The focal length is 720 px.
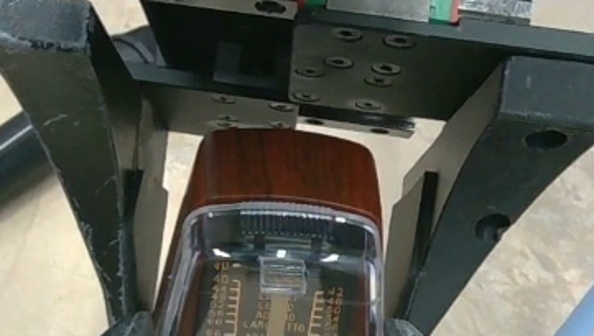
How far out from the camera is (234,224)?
0.133 m

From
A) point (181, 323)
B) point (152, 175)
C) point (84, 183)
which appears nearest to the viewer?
point (181, 323)

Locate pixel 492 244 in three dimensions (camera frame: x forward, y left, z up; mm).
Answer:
(168, -46, -18)

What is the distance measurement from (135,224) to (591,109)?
10.5 centimetres

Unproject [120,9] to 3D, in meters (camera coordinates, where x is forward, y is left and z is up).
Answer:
(0.541, 0.131, 0.116)

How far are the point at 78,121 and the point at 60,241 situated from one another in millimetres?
244

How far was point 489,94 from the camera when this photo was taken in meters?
0.140

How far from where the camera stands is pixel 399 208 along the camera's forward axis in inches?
7.98

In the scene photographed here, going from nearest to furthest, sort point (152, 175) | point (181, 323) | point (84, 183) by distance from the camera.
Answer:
point (181, 323) < point (84, 183) < point (152, 175)

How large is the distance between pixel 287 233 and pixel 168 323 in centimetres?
2.9

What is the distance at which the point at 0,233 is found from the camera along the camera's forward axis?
1.229ft

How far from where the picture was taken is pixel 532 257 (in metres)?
0.413

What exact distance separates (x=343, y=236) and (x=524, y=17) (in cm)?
5.3

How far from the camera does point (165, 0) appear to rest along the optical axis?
0.144 metres

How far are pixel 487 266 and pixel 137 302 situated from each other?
265mm

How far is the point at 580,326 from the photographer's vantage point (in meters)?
0.316

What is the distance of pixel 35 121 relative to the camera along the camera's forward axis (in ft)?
0.501

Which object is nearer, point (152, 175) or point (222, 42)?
point (222, 42)

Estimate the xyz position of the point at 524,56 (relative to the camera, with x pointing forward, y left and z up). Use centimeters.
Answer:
(13.4, -4.1, 2.0)

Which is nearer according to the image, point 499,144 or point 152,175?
point 499,144

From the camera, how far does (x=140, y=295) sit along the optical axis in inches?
7.37

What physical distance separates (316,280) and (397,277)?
6.1cm
